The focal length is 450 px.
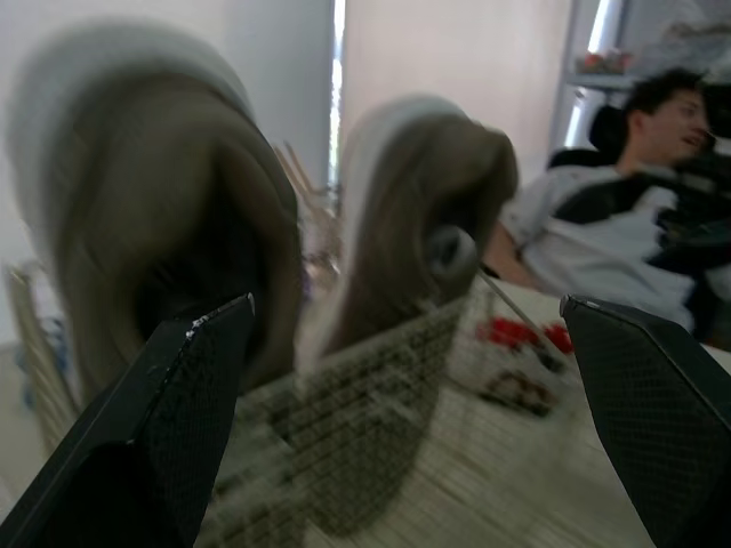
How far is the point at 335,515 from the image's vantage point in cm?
28.5

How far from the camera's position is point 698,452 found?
61 millimetres

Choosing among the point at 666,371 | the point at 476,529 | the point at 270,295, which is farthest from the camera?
the point at 476,529

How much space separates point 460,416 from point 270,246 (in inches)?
15.20

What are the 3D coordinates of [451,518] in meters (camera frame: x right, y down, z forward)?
(0.067, 0.195, 0.353)

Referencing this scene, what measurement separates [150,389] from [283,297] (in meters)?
0.093

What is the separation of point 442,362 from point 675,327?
0.222m

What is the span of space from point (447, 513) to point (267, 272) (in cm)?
30.3

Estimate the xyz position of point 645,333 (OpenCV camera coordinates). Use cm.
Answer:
(4.6, 1.0, 7.4)

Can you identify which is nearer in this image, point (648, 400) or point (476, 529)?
point (648, 400)

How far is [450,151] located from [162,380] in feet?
0.652

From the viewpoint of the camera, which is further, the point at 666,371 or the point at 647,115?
the point at 647,115

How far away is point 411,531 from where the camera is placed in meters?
0.341

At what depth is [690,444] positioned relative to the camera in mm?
63

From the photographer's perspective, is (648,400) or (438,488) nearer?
(648,400)

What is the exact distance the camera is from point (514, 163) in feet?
0.851

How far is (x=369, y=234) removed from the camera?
250mm

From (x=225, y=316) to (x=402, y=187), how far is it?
169 mm

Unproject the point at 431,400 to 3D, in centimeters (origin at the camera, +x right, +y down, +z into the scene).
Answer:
(4.3, 8.6, 30.2)

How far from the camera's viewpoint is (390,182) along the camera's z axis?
0.246 m

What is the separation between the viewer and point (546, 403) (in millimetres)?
456

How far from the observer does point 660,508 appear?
6.8 cm

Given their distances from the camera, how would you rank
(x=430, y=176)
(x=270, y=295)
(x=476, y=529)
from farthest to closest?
(x=476, y=529)
(x=430, y=176)
(x=270, y=295)
